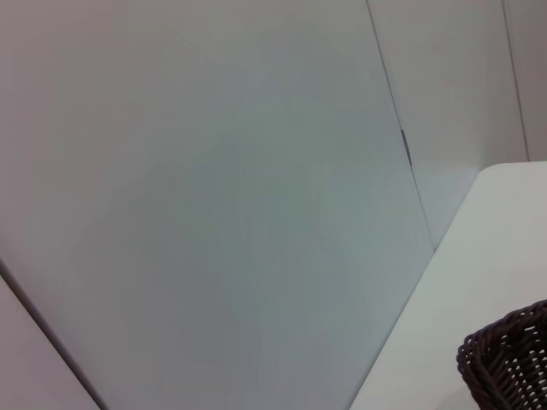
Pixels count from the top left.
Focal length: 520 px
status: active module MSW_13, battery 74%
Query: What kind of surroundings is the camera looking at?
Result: Plain, pale smooth panels and surfaces
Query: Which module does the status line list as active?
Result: The active module is MSW_13.
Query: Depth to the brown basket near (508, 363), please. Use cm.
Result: 42.3
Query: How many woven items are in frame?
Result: There is one, partly cut off by the edge of the frame.
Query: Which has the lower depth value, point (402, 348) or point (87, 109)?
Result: point (87, 109)
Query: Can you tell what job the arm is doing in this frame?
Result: No, no task is clearly under way in this view.
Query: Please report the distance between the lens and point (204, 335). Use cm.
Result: 34.0
